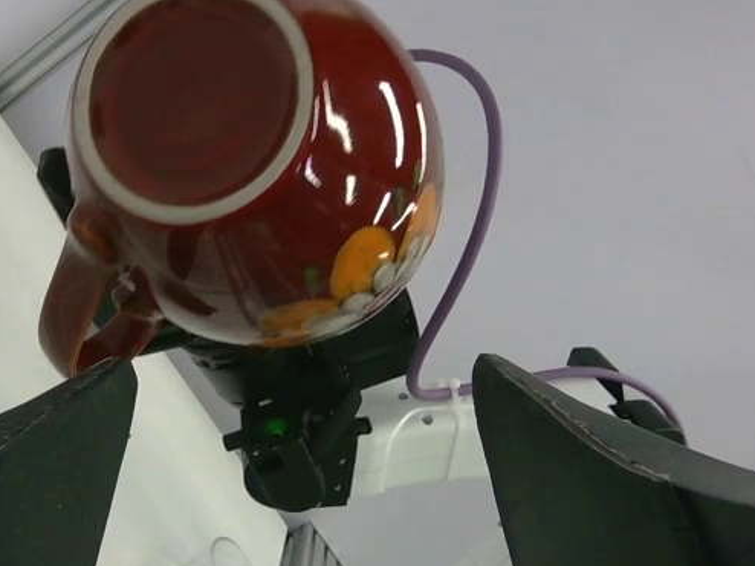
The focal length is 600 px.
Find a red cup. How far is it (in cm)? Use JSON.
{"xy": [255, 143], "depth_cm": 12.4}
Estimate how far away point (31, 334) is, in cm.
54.3
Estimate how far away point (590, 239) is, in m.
0.750
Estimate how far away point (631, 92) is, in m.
0.710
